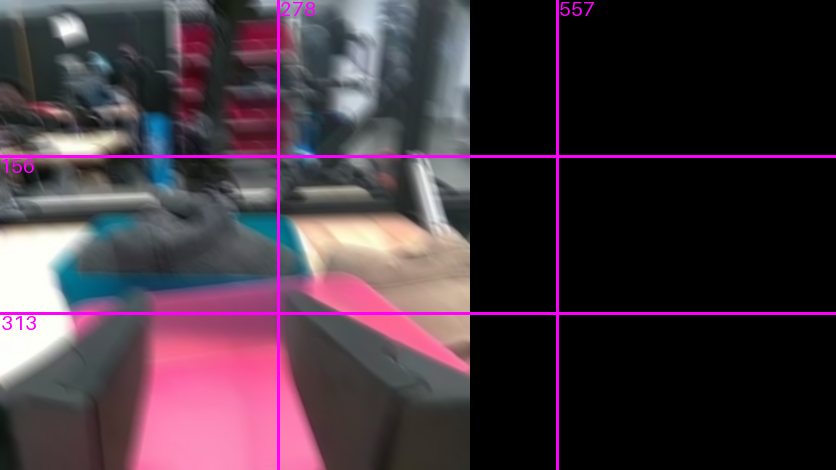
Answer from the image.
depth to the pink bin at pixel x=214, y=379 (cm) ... 37.2
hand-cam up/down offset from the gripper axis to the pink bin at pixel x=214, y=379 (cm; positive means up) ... -18.8
